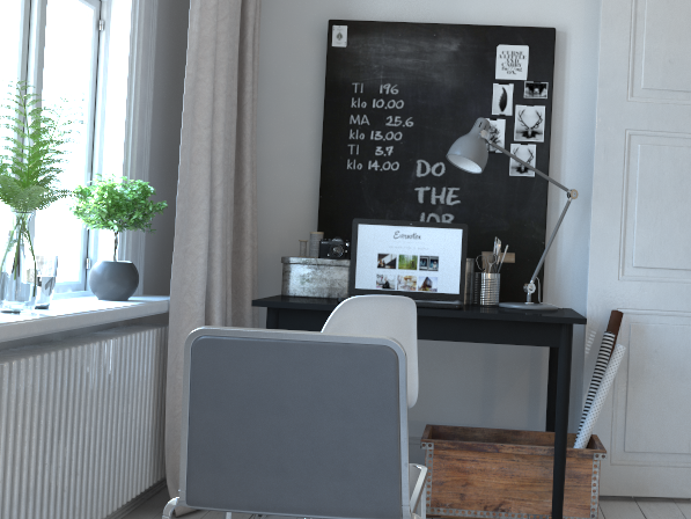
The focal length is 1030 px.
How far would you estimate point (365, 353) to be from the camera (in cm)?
192

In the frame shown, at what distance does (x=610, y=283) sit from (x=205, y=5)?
1.88 m

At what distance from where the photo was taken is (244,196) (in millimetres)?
4075

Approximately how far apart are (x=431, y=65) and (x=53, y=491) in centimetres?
233

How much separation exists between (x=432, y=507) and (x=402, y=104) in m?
1.64

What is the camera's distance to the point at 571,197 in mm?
4035

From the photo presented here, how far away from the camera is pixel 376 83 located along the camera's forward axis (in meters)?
4.27

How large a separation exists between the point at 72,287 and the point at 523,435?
1762 millimetres

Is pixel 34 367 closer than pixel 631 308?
Yes

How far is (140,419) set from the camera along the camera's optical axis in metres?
3.46

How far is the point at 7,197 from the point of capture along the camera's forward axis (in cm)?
263

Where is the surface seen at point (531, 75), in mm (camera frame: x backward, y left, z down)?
(-4183, -769, -758)

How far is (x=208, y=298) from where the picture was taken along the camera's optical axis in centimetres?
370

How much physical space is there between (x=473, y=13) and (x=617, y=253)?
1171 millimetres

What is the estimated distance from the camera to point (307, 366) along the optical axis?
76.6 inches

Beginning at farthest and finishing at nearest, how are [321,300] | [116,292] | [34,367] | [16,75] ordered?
[321,300] → [116,292] → [16,75] → [34,367]

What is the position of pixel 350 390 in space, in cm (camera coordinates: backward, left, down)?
(-195, -1, 25)

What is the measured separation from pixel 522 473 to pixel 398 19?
1942 millimetres

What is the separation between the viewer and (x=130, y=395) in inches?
131

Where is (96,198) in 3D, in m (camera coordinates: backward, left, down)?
(-3.38, 0.80, -0.20)

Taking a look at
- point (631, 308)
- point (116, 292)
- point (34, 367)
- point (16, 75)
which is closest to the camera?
point (34, 367)

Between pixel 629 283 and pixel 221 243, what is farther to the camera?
pixel 629 283

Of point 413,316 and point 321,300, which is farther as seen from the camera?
point 321,300
